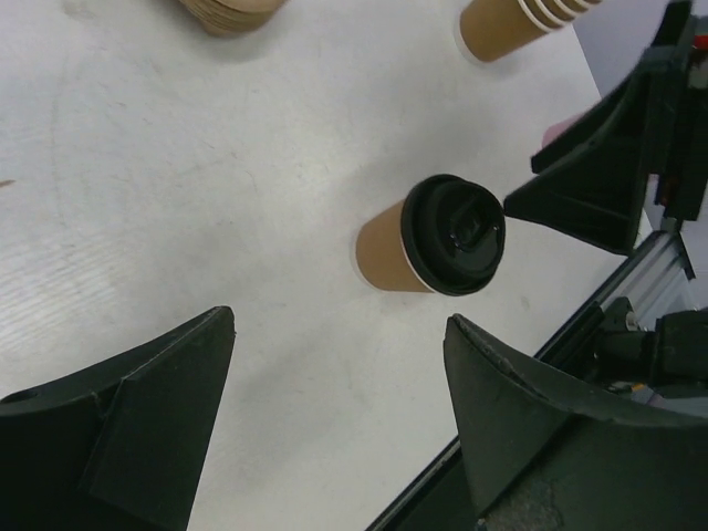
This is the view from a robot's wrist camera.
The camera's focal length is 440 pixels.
which is nearer, the surface at (295, 80) or the surface at (69, 124)
surface at (69, 124)
The surface at (355, 139) — depth? Measure in inches. Number only.
15.5
the surface at (30, 241) further from lens than the surface at (266, 221)
No.
how far away is the surface at (266, 221) from the surface at (93, 426)
Measure in inches. Number only.
10.9
